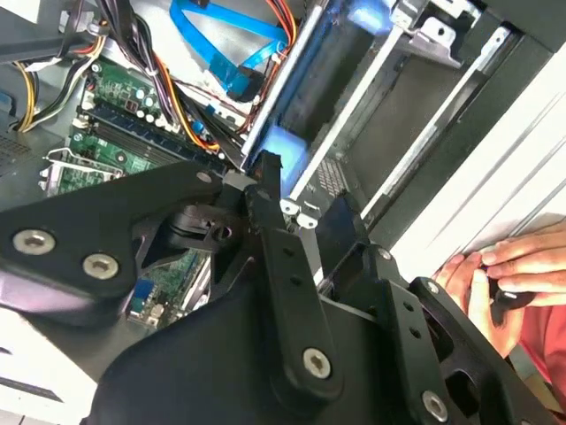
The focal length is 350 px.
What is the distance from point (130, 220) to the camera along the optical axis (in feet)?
0.254

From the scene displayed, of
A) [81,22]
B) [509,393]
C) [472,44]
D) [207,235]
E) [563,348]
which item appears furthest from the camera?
[563,348]

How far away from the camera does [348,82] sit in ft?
0.612

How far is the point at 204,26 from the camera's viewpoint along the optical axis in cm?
31.0

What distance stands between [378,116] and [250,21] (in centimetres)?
15.6

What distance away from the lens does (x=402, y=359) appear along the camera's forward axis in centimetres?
7.3

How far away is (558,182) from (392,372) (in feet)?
1.390

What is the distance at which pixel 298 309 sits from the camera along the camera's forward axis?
7.2 cm

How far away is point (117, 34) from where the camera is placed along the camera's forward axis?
9.31 inches

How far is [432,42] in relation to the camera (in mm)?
179

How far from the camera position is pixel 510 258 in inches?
15.49

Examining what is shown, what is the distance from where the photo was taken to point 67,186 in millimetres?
366

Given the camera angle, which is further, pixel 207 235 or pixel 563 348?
pixel 563 348

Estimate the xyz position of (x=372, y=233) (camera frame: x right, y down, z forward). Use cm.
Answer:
(5.4, 1.3, 20.6)

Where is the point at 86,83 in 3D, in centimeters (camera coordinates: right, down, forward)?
(-17.5, -11.4, 31.3)

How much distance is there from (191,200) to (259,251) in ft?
0.082

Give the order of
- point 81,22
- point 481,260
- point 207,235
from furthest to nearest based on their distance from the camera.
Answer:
1. point 481,260
2. point 81,22
3. point 207,235

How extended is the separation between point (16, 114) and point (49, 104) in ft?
0.129

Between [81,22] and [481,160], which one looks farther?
[481,160]

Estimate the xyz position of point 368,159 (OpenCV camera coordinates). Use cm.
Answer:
(7.3, -4.3, 29.6)

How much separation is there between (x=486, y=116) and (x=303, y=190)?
0.111 meters

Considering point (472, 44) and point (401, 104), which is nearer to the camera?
point (472, 44)

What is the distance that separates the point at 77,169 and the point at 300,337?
1.202ft
